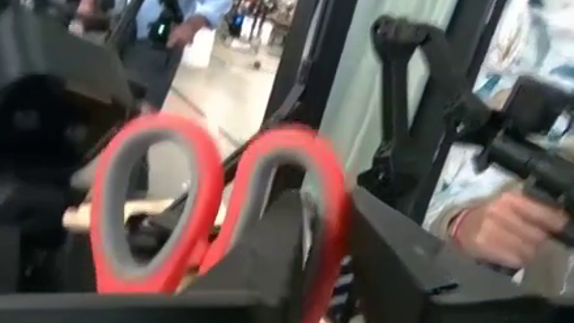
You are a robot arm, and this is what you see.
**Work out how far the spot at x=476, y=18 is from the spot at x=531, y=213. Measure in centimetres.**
I'd say 178.6 cm.

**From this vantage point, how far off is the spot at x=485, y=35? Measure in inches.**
It's 73.2 in away.

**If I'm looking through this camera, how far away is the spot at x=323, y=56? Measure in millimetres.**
It's 523 mm away.

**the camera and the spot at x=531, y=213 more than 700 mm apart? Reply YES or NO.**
NO.

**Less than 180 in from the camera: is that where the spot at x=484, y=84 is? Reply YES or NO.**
YES.

